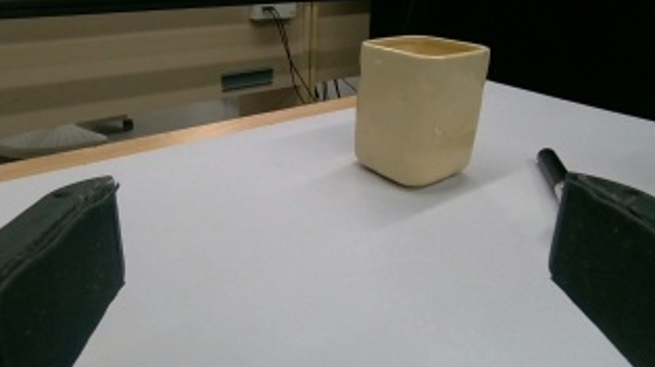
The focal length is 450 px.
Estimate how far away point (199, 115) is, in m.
2.386
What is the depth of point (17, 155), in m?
1.706
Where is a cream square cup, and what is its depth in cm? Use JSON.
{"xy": [424, 71], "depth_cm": 32.9}
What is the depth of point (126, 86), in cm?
143.9
